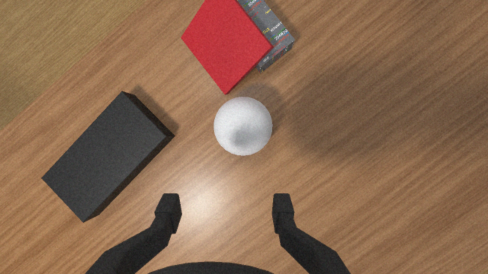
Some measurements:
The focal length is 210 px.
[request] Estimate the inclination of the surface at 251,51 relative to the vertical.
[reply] ~62 degrees.
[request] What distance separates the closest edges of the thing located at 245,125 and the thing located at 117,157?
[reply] ~61 mm.
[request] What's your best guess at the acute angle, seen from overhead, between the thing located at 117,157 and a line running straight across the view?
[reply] ~45 degrees.
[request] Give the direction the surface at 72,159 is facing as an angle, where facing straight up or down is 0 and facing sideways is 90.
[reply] ~0 degrees.
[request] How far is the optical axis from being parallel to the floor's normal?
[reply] ~4 degrees.
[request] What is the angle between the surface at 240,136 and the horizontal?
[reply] ~21 degrees.
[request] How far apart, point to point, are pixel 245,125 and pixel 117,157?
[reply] ~169 mm.
